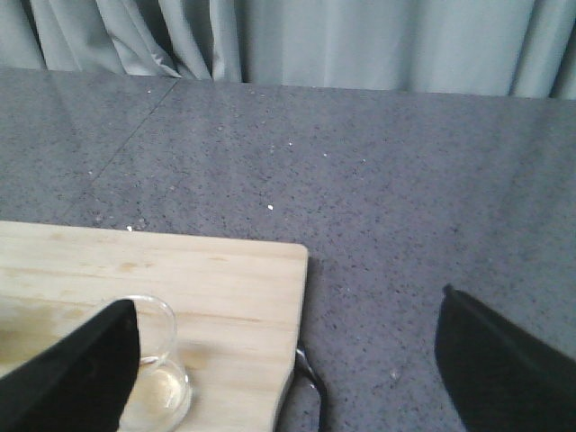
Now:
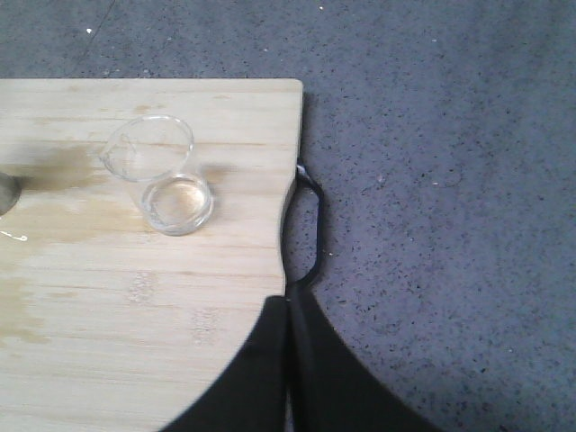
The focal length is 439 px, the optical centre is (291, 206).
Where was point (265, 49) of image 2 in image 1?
[269, 207]
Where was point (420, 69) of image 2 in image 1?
[433, 242]
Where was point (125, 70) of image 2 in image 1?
[119, 217]
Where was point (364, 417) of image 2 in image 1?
on the gripper
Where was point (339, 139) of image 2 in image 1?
[346, 317]
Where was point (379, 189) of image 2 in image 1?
[393, 388]
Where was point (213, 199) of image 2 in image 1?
[192, 392]
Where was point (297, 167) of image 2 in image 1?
[296, 353]
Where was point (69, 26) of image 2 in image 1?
[72, 166]
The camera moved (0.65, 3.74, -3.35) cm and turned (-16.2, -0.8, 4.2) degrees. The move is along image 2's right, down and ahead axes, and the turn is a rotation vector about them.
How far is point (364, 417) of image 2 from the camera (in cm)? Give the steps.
Match in image 1: it moves with the camera, so can't triangulate
Depth ≈ 6.5 cm
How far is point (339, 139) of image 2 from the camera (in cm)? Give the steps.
Match in image 1: (346, 317)
Lens distortion: small
Without the rotation = (346, 317) rotated by (16.2, 0.8, -4.2) degrees = (354, 186)
Parallax in y = 186 - 139 = 47 px
Pixels from centre = 186 - 206 = -20 px
Depth = (focal length · move down - pixels from centre · move ahead) / parallax = (439 · 3.74 - (-20) · (-3.35)) / 47 = (1641.86 - 67) / 47 = 1574.86 / 47 = 33.5 cm
